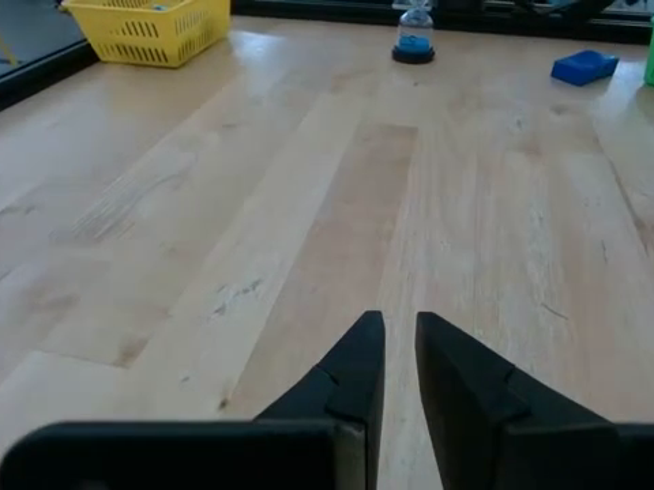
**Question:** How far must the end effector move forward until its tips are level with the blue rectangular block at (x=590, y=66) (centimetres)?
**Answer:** 36.1 cm

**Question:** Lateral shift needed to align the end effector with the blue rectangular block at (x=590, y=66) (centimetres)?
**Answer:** Right by 21.4 cm

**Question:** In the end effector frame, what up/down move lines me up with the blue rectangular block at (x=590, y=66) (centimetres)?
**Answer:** Up by 7.9 cm

